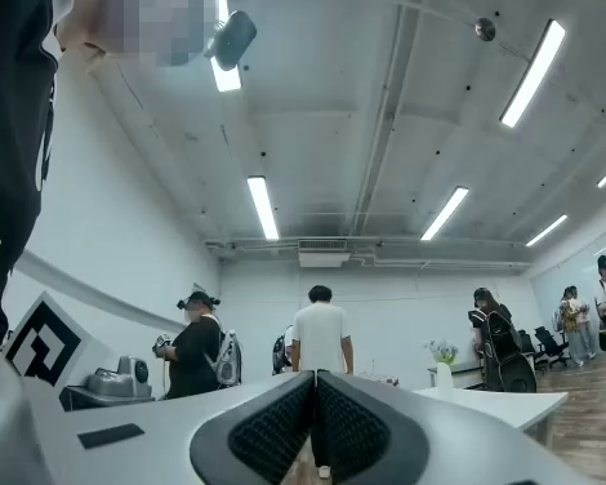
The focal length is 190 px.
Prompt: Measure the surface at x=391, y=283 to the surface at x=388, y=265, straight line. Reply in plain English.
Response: The vector from the surface at x=391, y=283 to the surface at x=388, y=265 has a length of 0.49 m.

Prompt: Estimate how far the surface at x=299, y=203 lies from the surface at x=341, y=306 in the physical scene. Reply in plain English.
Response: The vector from the surface at x=341, y=306 to the surface at x=299, y=203 has a length of 2.10 m.

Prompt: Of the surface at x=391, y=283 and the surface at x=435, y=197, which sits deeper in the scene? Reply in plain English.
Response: Of the surface at x=391, y=283 and the surface at x=435, y=197, the more distant from the viewpoint is the surface at x=391, y=283.

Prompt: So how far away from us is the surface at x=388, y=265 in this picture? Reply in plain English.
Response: Looking through the camera, the surface at x=388, y=265 is about 3.63 m away.

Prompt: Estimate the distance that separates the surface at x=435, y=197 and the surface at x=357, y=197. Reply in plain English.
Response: The surface at x=357, y=197 lies at a distance from the surface at x=435, y=197 of about 1.60 m.

